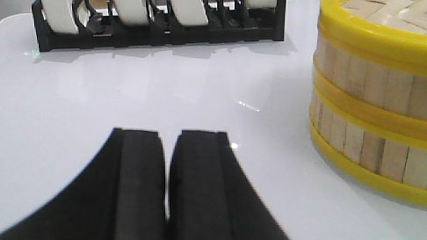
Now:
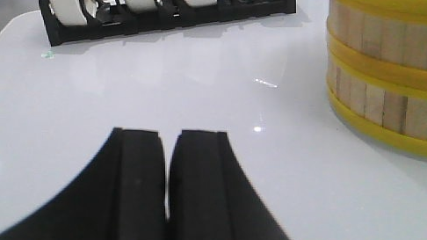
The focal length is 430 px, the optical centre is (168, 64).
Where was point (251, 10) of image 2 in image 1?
[241, 34]
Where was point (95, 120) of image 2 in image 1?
[79, 132]
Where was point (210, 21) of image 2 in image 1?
[200, 41]
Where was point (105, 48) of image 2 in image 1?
[94, 59]
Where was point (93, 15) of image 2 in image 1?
[84, 24]
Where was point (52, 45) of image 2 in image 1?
[41, 50]
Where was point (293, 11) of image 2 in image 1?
[281, 39]
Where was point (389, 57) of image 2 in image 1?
[371, 99]
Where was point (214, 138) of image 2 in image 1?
on the gripper
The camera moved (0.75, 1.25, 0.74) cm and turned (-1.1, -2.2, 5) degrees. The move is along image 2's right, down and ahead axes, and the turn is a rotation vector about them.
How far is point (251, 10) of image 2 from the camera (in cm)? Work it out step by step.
In image 1: (241, 34)
Lens distortion: small
Without the rotation = (241, 34) rotated by (1.1, 2.2, -5) degrees = (255, 18)
Parallax in y = 18 - 10 = 8 px, too small to triangulate
Depth by eye ≈ 67.7 cm
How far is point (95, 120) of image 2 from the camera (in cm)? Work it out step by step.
In image 1: (79, 132)
Lens distortion: small
Without the rotation = (79, 132) rotated by (1.1, 2.2, -5) degrees = (102, 130)
Parallax in y = 130 - 120 = 10 px
Pixels from centre = 130 - 64 = 66 px
Depth = (focal length × move down - pixels from centre × move ahead) / parallax = (430 × 1.25 - 66 × 0.74) / 10 = (537.5 - 48.84) / 10 = 488.66 / 10 = 48.9 cm
